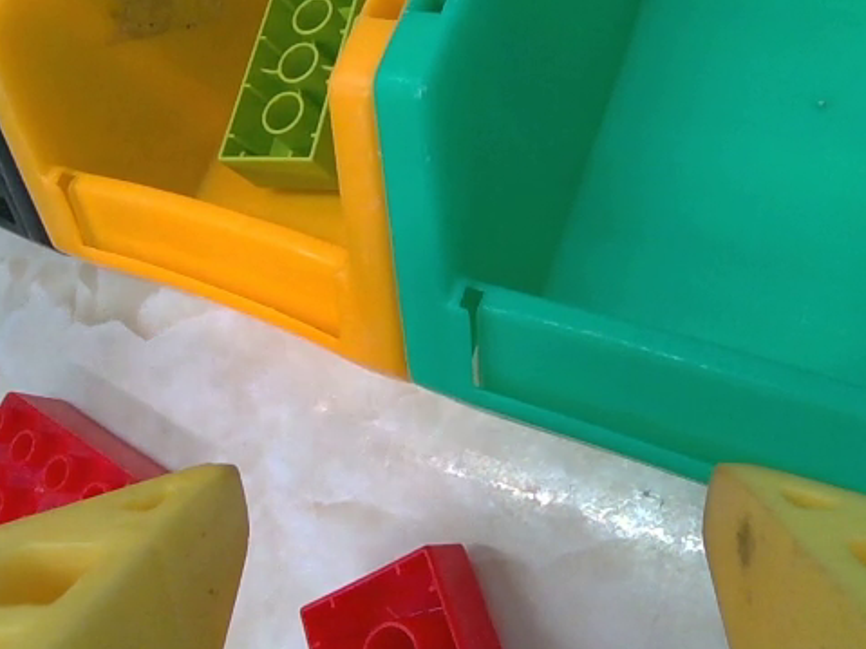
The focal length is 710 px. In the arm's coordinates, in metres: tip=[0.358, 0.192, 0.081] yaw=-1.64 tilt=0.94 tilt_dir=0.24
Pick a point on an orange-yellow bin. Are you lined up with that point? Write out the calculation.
Orange-yellow bin: pixel (107, 78)
Spot straight below the gripper: (599, 521)
Error right in the image ~ -0.114 m
Error up in the image ~ 0.111 m
Image right, in the arm's axes = (cos(yaw), sin(yaw)) = (cos(-1.64), sin(-1.64)) = (-0.069, -0.998)
Image up, in the arm's axes = (-sin(yaw), cos(yaw)) = (0.998, -0.069)
Move = error right * image right + error up * image up = -0.114 * (-0.069, -0.998) + 0.111 * (0.998, -0.069) = (0.119, 0.106) m
Target = tip + move = (0.358, 0.192) + (0.119, 0.106) = (0.477, 0.298) m
Length of the move = sqrt(0.119**2 + 0.106**2) = 0.159 m
Lined up (within 0.02 m)? 0.159 >= 0.02, so no
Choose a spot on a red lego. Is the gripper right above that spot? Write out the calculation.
Red lego: pixel (422, 608)
Spot straight below the gripper: (599, 521)
Error right in the image ~ -0.033 m
Error up in the image ~ -0.016 m
Image right, in the arm's axes = (cos(yaw), sin(yaw)) = (cos(-1.64), sin(-1.64)) = (-0.069, -0.998)
Image up, in the arm's axes = (-sin(yaw), cos(yaw)) = (0.998, -0.069)
Move = error right * image right + error up * image up = -0.033 * (-0.069, -0.998) + (-0.016) * (0.998, -0.069) = (-0.014, 0.034) m
Target = tip + move = (0.358, 0.192) + (-0.014, 0.034) = (0.344, 0.226) m
Length of the move = sqrt((-0.014)**2 + 0.034**2) = 0.037 m
Lined up (within 0.02 m)? 0.037 >= 0.02, so no
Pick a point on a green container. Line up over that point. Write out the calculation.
Green container: pixel (715, 84)
Spot straight below the gripper: (599, 521)
Error right in the image ~ 0.037 m
Error up in the image ~ 0.098 m
Image right, in the arm's axes = (cos(yaw), sin(yaw)) = (cos(-1.64), sin(-1.64)) = (-0.069, -0.998)
Image up, in the arm's axes = (-sin(yaw), cos(yaw)) = (0.998, -0.069)
Move = error right * image right + error up * image up = 0.037 * (-0.069, -0.998) + 0.098 * (0.998, -0.069) = (0.095, -0.044) m
Target = tip + move = (0.358, 0.192) + (0.095, -0.044) = (0.453, 0.148) m
Length of the move = sqrt(0.095**2 + (-0.044)**2) = 0.105 m
Lined up before the move (within 0.02 m)? 0.105 >= 0.02, so no
